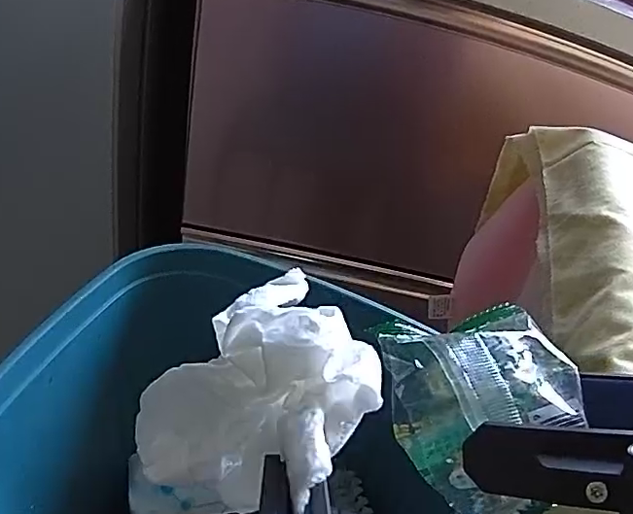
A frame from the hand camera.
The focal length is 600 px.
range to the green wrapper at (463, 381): 15.7cm.
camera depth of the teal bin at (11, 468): 20.9cm.
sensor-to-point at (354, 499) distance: 29.8cm.
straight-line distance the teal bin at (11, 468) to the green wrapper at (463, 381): 17.9cm.
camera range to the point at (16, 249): 61.0cm.
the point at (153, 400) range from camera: 13.4cm.
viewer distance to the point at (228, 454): 12.7cm.
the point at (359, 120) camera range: 60.2cm.
